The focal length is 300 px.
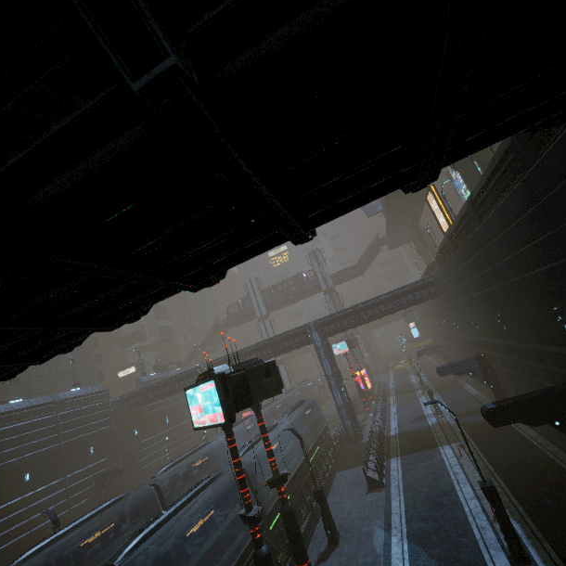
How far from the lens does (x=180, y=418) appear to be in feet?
150

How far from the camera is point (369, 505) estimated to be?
16860 mm

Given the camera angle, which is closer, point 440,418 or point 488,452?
point 488,452

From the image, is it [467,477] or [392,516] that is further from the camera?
[467,477]

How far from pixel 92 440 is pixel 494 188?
42068 millimetres

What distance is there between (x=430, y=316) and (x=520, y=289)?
2954 centimetres

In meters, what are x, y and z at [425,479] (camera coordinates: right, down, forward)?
(8.48, 11.69, 17.44)

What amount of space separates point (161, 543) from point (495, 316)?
75.0ft

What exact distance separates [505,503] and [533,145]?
1493 cm

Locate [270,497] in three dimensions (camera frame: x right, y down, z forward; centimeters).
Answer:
(-70, 1215, 1669)

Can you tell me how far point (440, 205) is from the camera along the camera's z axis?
2313cm

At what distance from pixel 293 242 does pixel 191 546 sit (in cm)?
1574

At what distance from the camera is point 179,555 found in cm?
1112

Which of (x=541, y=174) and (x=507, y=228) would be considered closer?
(x=541, y=174)

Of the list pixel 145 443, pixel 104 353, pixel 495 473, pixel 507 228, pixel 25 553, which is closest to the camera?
pixel 507 228

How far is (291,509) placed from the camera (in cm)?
1126

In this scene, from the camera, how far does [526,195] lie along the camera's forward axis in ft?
31.1

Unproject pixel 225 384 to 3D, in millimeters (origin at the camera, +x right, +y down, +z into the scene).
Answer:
(-1767, 3116, 9086)

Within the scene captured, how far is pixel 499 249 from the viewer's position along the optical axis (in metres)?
12.8

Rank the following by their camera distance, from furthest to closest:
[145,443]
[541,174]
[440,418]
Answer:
[145,443], [440,418], [541,174]

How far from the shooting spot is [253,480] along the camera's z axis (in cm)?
1682

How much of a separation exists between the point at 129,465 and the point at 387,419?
3056 cm

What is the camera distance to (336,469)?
2314 cm
